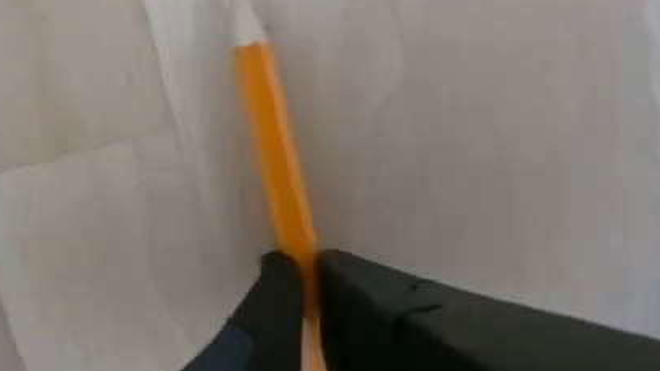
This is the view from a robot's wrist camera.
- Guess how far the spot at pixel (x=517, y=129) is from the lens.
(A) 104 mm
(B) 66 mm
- A
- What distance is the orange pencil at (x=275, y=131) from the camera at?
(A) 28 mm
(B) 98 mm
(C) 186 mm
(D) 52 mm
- B
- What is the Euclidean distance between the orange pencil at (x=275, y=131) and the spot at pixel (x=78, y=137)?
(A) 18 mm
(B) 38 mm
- B
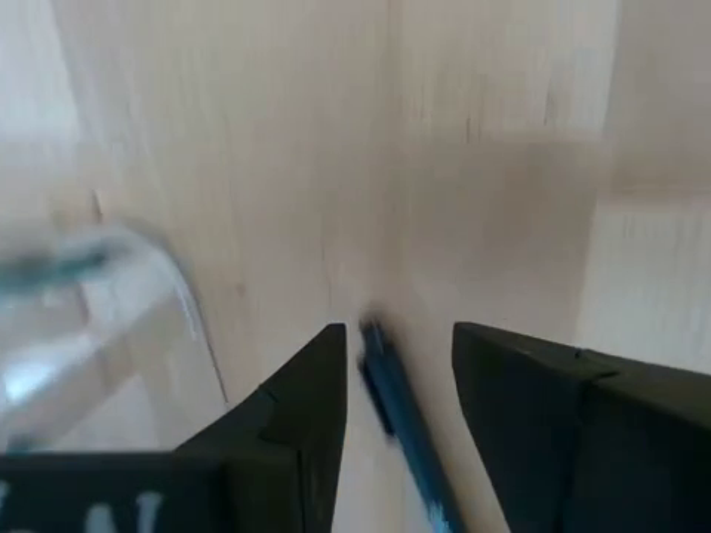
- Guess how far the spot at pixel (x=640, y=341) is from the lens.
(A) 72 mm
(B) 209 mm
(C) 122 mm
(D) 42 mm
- C
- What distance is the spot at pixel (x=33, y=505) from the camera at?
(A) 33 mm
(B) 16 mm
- A
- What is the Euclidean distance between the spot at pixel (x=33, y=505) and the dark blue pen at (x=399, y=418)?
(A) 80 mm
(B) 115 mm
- B
